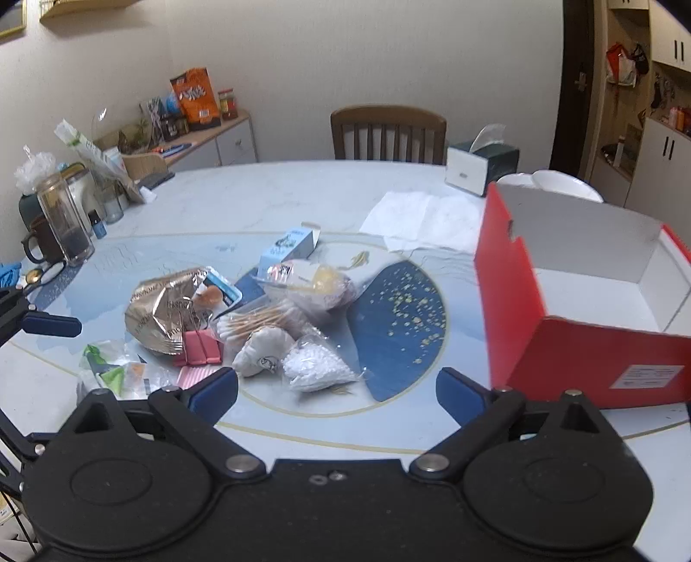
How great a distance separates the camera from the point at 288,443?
0.744 feet

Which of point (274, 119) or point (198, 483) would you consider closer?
point (198, 483)

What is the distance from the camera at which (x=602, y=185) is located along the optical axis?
1977 mm

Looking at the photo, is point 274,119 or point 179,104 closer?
point 179,104

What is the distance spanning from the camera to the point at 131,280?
39.9cm

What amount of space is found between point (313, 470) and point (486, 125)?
134.2cm

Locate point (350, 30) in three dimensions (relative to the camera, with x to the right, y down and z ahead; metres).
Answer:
(0.039, -0.971, 0.885)

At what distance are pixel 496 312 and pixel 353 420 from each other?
6.10 inches

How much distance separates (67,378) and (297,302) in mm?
300

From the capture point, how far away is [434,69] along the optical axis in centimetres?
93.9

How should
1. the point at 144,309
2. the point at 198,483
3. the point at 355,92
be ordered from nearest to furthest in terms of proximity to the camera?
1. the point at 198,483
2. the point at 144,309
3. the point at 355,92

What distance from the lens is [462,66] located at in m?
0.903

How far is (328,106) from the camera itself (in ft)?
3.653

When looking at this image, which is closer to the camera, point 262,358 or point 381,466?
point 381,466

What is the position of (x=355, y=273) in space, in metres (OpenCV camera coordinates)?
(0.019, -0.026, 0.372)

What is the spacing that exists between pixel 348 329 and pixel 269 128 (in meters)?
1.205

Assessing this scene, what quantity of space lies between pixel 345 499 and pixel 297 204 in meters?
0.508

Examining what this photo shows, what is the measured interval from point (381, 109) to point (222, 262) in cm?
97.1

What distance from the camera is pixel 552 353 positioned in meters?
0.175

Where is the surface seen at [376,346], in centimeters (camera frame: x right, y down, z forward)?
(3.4, 4.6, 29.2)

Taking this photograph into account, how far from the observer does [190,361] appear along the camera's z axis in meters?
0.279

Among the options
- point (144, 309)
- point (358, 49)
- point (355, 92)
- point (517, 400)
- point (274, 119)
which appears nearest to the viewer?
point (517, 400)

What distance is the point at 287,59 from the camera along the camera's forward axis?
0.990m
